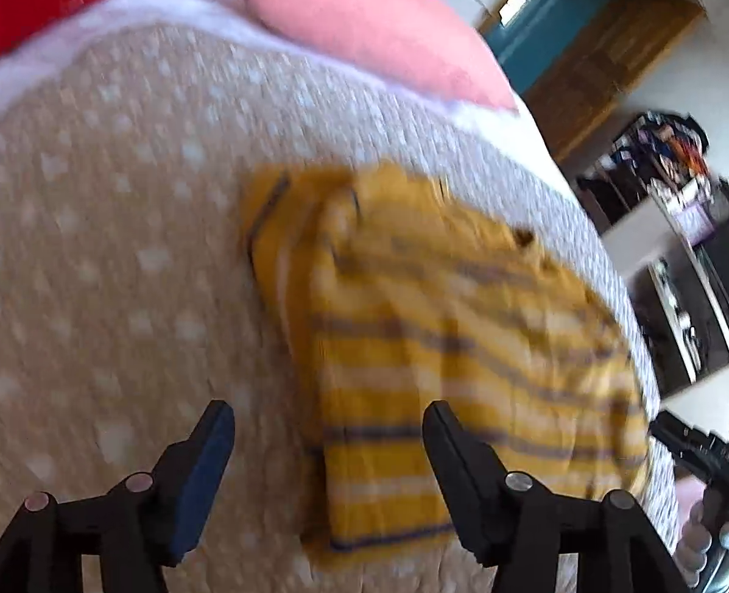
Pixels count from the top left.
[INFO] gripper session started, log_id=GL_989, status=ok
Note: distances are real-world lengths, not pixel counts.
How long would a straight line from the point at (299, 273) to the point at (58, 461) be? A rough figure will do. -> The vector from the point at (299, 273) to the point at (58, 461) has a length of 14 centimetres.
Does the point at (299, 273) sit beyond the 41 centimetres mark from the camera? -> No.
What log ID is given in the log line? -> GL_989
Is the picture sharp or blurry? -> The picture is rather blurry, with fine details smeared.
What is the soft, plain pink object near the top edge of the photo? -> It looks like a pillow or cushion.
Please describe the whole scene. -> A striped, mustard-yellow piece of fabric, probably a garment, lies on a brown bedspread with pale spots. Black gripper fingers reach in along the bottom, and there is a pink pillow at the top. Cluttered shelves and part of another gripper can be seen on the right.
